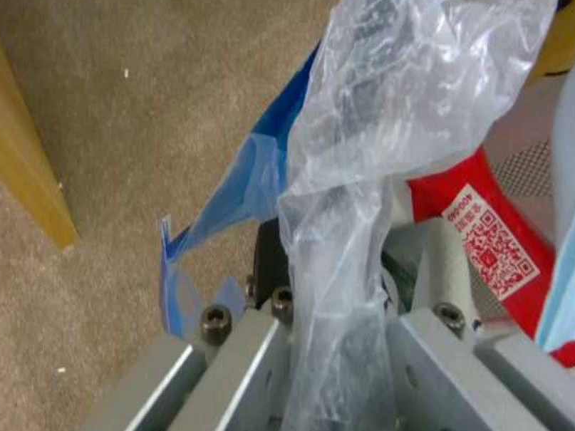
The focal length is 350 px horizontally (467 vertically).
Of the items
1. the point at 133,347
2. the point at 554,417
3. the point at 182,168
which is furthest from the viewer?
the point at 182,168

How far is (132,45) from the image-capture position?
0.585 m

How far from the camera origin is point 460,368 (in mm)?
75

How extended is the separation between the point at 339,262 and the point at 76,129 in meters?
0.536

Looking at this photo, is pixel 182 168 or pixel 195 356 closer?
pixel 195 356

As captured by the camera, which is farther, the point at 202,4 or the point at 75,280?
the point at 202,4

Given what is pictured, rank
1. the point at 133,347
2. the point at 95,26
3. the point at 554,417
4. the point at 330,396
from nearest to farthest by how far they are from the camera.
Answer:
the point at 554,417
the point at 330,396
the point at 133,347
the point at 95,26

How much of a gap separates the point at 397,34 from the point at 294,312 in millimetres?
69

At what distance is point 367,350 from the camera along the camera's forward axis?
92 mm

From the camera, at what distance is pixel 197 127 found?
54.7cm

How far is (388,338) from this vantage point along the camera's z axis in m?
0.094

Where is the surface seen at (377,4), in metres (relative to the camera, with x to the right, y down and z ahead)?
(0.027, -0.049, 0.108)

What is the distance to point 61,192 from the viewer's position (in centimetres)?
45.6

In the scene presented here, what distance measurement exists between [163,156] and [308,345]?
1.568ft

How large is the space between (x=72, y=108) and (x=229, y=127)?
0.242 meters

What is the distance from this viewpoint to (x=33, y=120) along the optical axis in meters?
0.495

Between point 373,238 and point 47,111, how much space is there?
0.574m

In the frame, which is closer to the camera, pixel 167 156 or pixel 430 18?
pixel 430 18

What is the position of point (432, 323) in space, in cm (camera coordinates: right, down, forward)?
(3.6, 2.0, 8.8)

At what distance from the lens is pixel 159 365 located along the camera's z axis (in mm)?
77

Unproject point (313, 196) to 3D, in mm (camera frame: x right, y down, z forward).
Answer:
(7, -4, 102)

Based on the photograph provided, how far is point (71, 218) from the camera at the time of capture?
449 millimetres

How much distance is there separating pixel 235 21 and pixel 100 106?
0.861 feet
